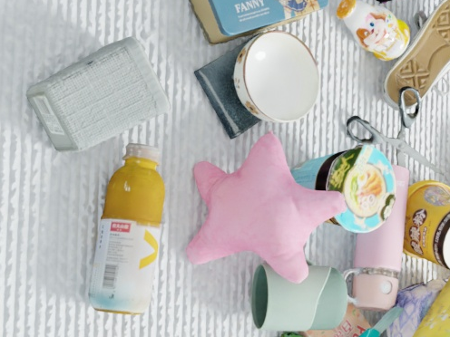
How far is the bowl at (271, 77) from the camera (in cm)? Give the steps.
Opposite edges: (277, 30), (277, 123)
Actual size across the view ~ 11.5 cm
Size in pixels = 123 - 30 = 93 px
Focal length ~ 830 px
Distance = focal length * actual size / size in pixels = 830 * 11.5 / 93 = 102.6 cm
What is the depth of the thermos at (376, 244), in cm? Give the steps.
Opposite edges: (393, 165), (376, 311)
Actual size across the view ~ 20.2 cm
Size in pixels = sqrt((393 - 376)**2 + (311 - 165)**2) = 147 px
Distance = focal length * actual size / size in pixels = 830 * 20.2 / 147 = 114.1 cm
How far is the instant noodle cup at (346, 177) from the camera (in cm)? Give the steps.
Opposite edges: (292, 175), (394, 175)
Actual size across the view ~ 13.2 cm
Size in pixels = 394 - 292 = 102 px
Distance = focal length * actual size / size in pixels = 830 * 13.2 / 102 = 107.4 cm
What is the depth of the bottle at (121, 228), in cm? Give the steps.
Opposite edges: (145, 145), (116, 313)
Actual size across the view ~ 19.1 cm
Size in pixels = sqrt((145 - 116)**2 + (313 - 145)**2) = 170 px
Distance = focal length * actual size / size in pixels = 830 * 19.1 / 170 = 93.3 cm
